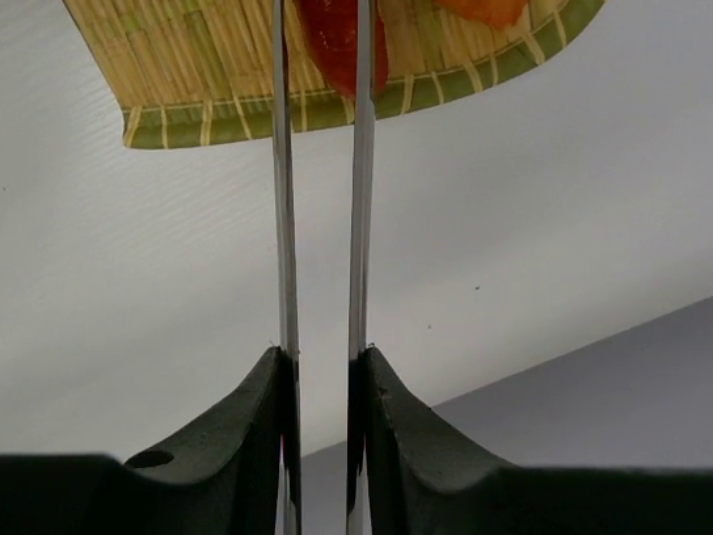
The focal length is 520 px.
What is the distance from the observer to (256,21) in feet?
0.655

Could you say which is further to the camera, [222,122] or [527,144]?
[527,144]

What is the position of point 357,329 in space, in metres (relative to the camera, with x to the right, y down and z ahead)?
(0.000, 0.042, 0.344)

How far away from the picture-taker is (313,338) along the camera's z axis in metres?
0.345

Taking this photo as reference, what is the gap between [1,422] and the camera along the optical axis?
1.112 ft

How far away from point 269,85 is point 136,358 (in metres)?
0.205

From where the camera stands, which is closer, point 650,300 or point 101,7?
point 101,7

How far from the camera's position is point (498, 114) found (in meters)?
0.265

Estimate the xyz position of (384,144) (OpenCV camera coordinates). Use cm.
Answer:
(1.4, -6.2, 26.2)

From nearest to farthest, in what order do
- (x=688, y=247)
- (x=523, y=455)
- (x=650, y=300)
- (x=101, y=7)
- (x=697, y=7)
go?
1. (x=101, y=7)
2. (x=697, y=7)
3. (x=688, y=247)
4. (x=650, y=300)
5. (x=523, y=455)

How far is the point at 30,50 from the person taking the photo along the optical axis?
0.664 ft

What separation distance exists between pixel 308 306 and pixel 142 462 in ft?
0.834

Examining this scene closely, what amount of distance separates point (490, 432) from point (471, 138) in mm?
277

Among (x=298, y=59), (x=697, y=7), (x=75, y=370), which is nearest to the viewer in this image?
(x=298, y=59)

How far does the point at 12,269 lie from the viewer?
0.865 feet

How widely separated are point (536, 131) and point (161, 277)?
0.720 feet

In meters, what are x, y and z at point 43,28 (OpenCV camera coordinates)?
(-0.123, -0.094, 0.199)

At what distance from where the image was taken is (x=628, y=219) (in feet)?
1.087

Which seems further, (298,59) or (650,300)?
(650,300)

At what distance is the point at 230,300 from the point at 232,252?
3.7 centimetres

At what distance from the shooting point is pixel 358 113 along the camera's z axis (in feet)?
0.711

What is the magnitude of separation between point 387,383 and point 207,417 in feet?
0.133

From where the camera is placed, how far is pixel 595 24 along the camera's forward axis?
0.804ft
